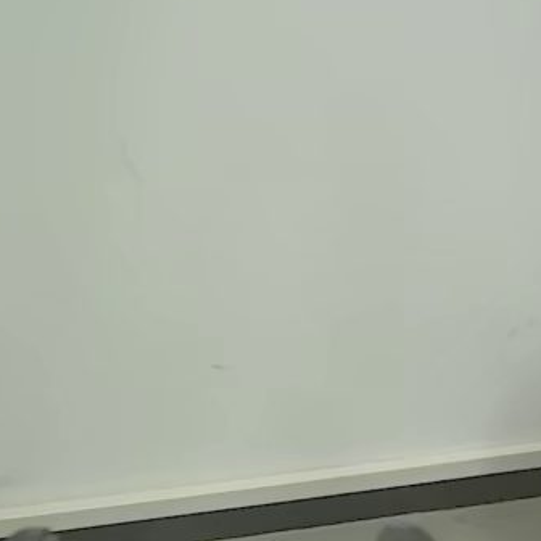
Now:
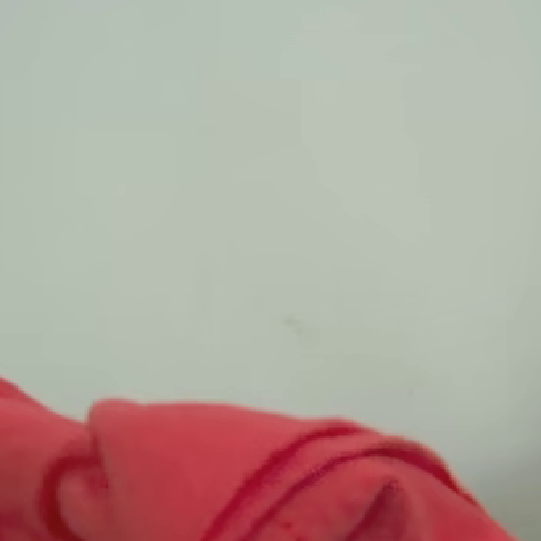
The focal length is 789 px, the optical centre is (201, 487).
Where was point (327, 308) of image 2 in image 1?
out of view
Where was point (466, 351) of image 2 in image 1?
out of view
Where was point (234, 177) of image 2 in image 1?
out of view
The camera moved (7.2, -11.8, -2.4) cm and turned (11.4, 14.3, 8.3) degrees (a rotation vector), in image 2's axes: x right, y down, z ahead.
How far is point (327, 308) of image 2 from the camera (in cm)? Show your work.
In image 1: out of view, so can't triangulate
Estimated depth ≈ 74.9 cm
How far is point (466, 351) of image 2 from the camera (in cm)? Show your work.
In image 1: out of view, so can't triangulate
Estimated depth ≈ 86.8 cm
